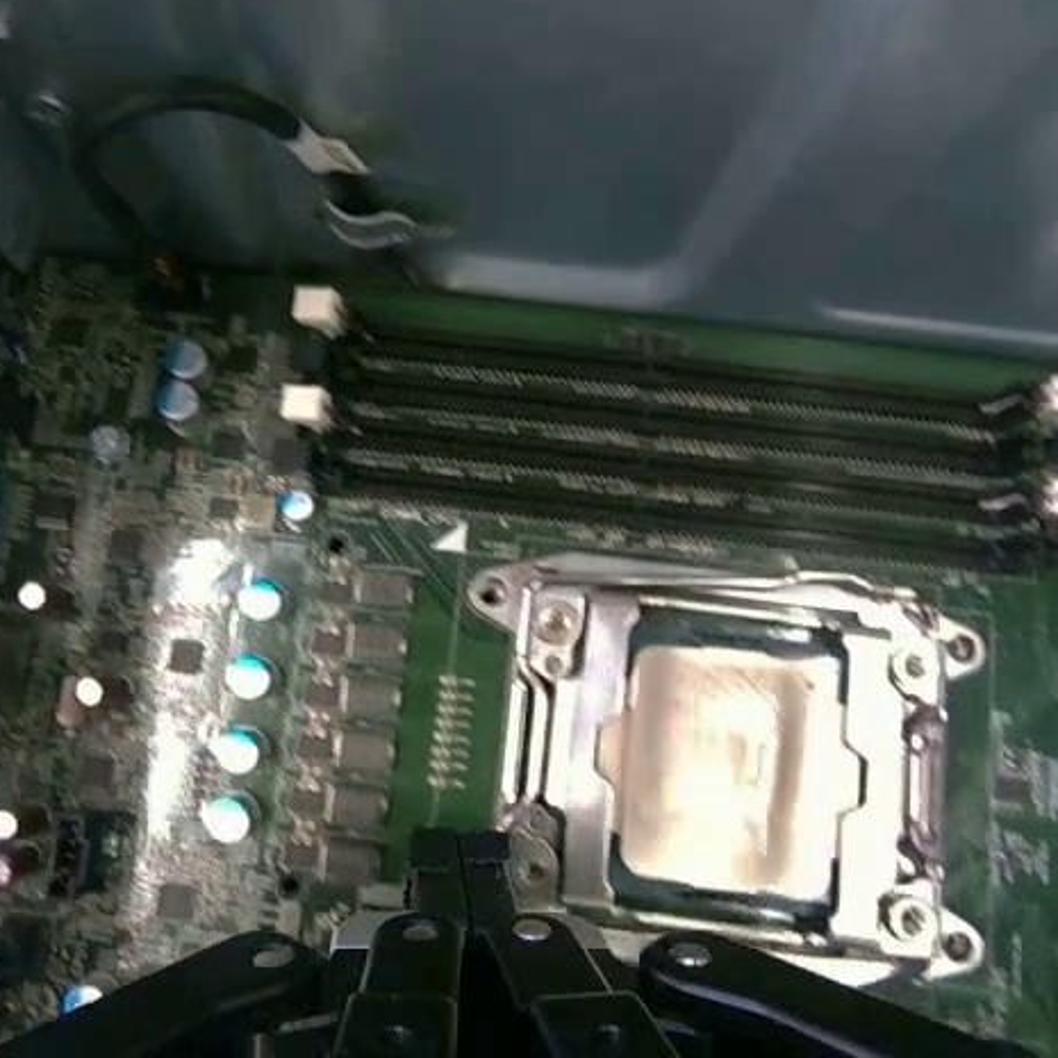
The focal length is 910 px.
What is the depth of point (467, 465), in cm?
18.6
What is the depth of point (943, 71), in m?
0.12
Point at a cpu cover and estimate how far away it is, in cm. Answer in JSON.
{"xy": [567, 729], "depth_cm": 17.1}
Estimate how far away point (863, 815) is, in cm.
16.6
